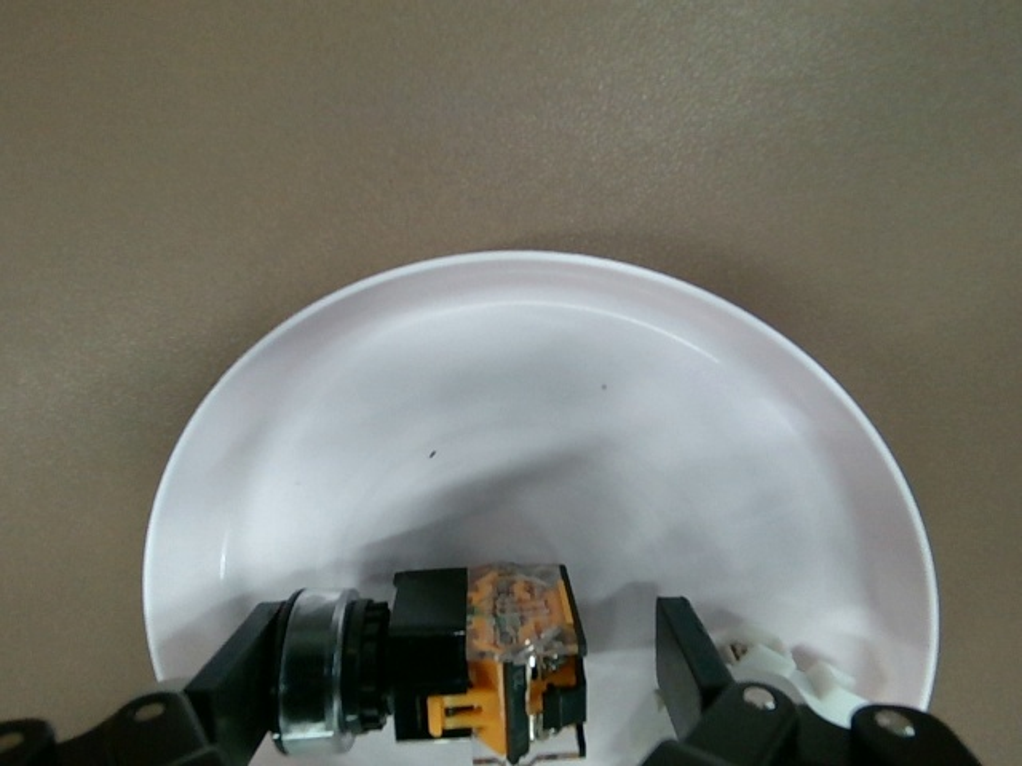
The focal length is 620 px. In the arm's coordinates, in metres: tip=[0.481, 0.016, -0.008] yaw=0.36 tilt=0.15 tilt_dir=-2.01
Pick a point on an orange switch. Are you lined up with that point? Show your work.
Orange switch: at (479, 655)
Spot straight below the gripper: (473, 610)
Offset right in the image ≈ 0.007 m
Offset up in the image ≈ 0.013 m (as if seen from straight overhead; perspective puts the point's pixel below the landing spot)
Image right, in the arm's axes = (cos(yaw), sin(yaw)) = (cos(0.36), sin(0.36)) = (0.936, 0.352)
Image up, in the arm's axes = (-sin(yaw), cos(yaw)) = (-0.352, 0.936)
Move = offset right × image right + offset up × image up = 0.007 × (0.936, 0.352) + 0.013 × (-0.352, 0.936) = (0.002, 0.015) m
New position = tip + move = (0.481, 0.016) + (0.002, 0.015) = (0.483, 0.031) m
Length of the move = √(0.002² + 0.015²) = 0.015 m
Lined up (within 0.02 m)? 0.015 < 0.02, so yes
